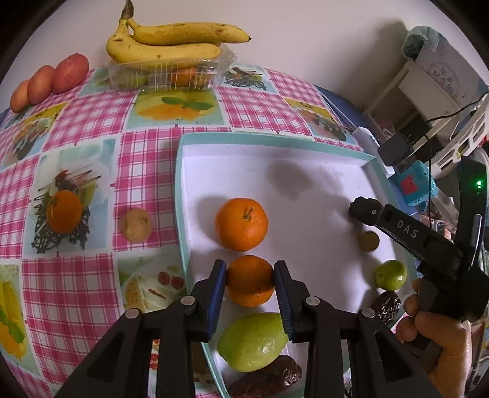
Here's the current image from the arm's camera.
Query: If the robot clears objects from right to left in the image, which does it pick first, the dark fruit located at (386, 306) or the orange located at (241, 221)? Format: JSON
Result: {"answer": "the dark fruit"}
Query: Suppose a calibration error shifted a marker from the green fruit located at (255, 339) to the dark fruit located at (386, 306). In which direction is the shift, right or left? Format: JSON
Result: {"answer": "right"}
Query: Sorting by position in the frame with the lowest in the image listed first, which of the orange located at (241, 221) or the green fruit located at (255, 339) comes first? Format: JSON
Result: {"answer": "the green fruit"}
